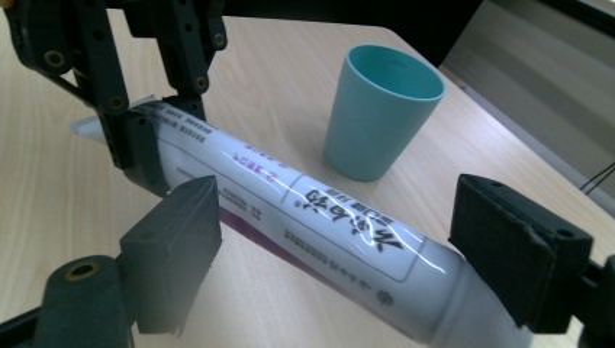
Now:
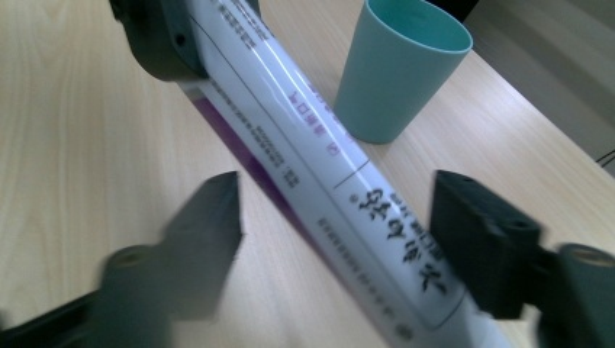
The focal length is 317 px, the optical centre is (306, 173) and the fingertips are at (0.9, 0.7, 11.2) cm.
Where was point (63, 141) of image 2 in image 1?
[70, 194]
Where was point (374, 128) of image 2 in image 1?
[363, 167]
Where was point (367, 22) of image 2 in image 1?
[348, 75]
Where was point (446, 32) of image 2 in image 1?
[421, 80]
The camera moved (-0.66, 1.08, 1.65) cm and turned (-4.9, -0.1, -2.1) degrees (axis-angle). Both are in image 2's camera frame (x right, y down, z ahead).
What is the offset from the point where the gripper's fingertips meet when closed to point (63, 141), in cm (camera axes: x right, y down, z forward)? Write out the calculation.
Same point in image 1: (70, 194)
Lens distortion: small, but the point shifts too little to triangulate reliably
Depth: about 21.1 cm
Right of the camera: about -16.5 cm
Down from the camera: about -2.2 cm
From the fingertips = (right, down, depth) - fingertips = (-16.5, -2.2, 21.1) - (0.9, 0.7, 11.2) = (-17.4, -2.9, 9.9) cm
Between the fingers? no
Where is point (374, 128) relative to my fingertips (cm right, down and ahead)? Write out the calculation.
Same point in image 1: (363, 167)
Lens distortion: small
Corrected for the turn = (363, 167) rotated by (4.9, 0.1, 2.1) degrees = (365, 142)
Disparity in y = 142 - 128 = 14 px
Pixels from centre = 142 - 173 = -31 px
Depth = (focal length * move down - pixels from centre * move ahead) / disparity = (317 * 1.08 - (-31) * 1.65) / 14 = (342.36 - (-51.15)) / 14 = 393.51 / 14 = 28.1 cm
Right of the camera = (x - centre x) * depth / focal length = (374 - 306) * 28.1 / 317 = 6.0 cm
Down from the camera = (y - centre y) * depth / focal length = (128 - 173) * 28.1 / 317 = -4.0 cm
From the fingertips = (right, down, depth) - fingertips = (6.0, -4.0, 28.1) - (0.9, 0.7, 11.2) = (5.1, -4.7, 16.9) cm
Between the fingers? no
